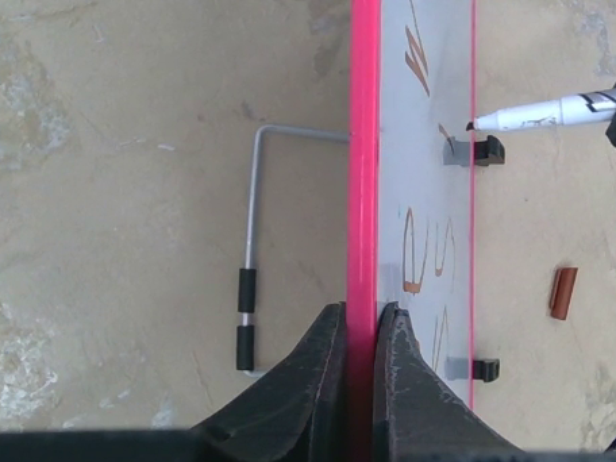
range to the point at 15,318	0.33 metres
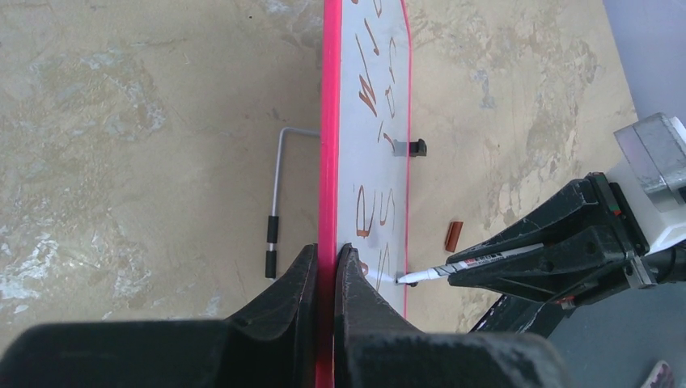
range to the point at 56,76	0.27 metres
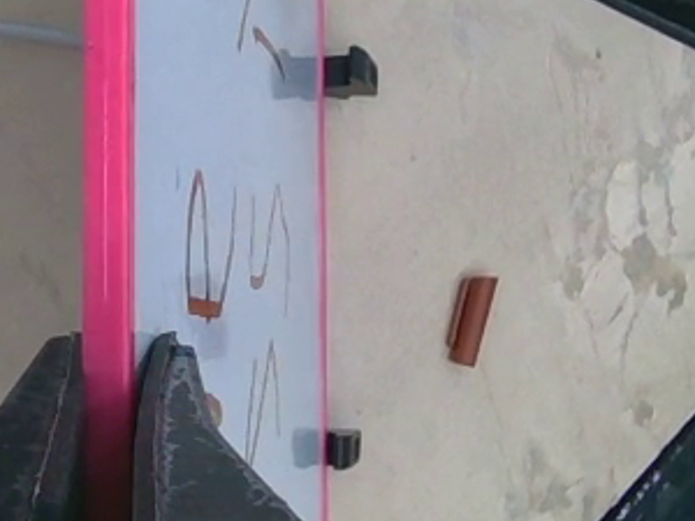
range to the point at 445,253	0.46 metres
